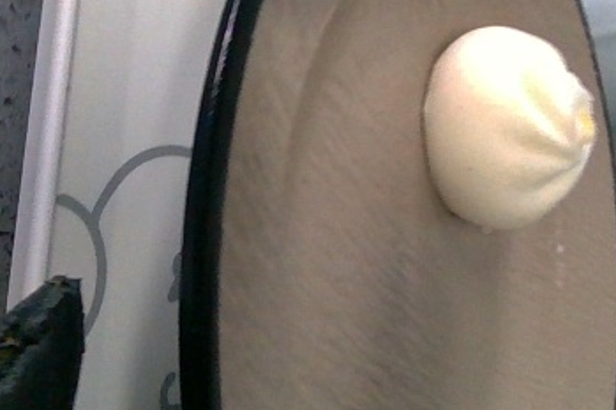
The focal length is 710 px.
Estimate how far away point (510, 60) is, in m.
0.19
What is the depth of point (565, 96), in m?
0.18
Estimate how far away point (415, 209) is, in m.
0.20
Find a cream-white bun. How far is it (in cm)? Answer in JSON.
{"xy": [509, 115], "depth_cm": 18.2}
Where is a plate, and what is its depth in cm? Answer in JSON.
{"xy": [399, 372], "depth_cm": 18.3}
